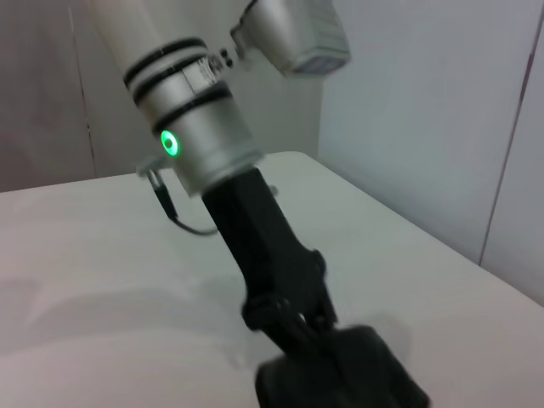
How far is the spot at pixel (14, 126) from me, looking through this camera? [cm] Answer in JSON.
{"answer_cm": 176.6}
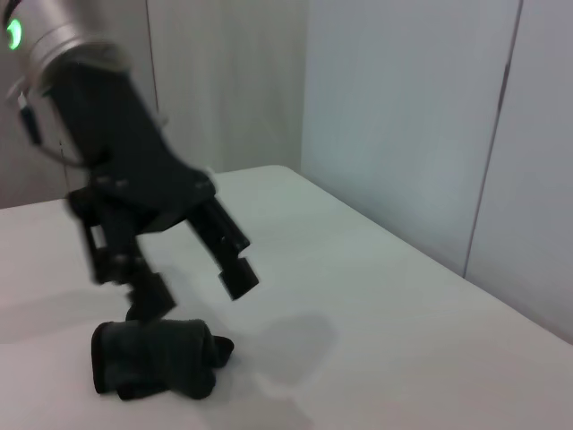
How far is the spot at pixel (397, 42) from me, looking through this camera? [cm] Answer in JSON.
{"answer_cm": 65.9}
